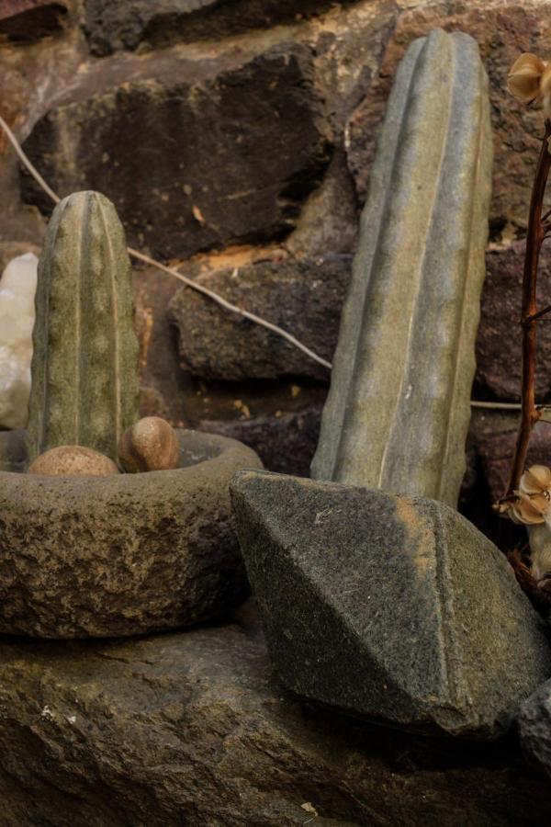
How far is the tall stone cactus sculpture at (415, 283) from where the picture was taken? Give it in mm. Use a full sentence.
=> Seen from the camera, the tall stone cactus sculpture at (415, 283) lies at a depth of 1222 mm.
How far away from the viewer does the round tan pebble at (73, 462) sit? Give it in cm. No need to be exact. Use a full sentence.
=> The round tan pebble at (73, 462) is at a depth of 115 cm.
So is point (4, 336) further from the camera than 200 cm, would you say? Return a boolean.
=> False
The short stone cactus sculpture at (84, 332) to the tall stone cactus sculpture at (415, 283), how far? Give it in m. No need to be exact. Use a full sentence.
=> As the crow flies, the short stone cactus sculpture at (84, 332) to the tall stone cactus sculpture at (415, 283) is 0.25 m.
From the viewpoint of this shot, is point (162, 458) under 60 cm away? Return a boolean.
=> False
